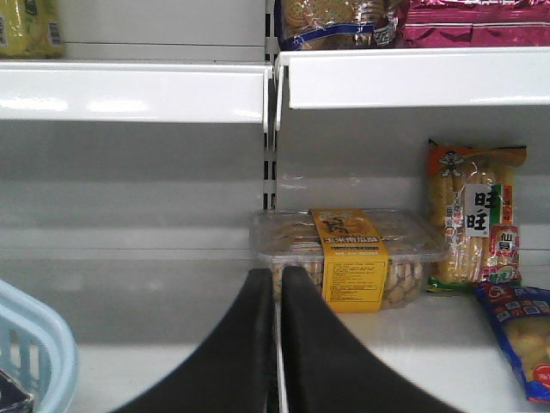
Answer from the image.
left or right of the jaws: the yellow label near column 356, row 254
right
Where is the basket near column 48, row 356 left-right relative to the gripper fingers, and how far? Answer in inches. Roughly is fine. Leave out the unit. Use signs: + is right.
-5
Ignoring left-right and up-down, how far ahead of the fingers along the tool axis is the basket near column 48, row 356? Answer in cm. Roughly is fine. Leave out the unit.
11
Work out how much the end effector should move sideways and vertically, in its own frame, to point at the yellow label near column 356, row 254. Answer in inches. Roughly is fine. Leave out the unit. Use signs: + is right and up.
(4, -7)
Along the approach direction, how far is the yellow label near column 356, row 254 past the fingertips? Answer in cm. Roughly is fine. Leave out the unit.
33
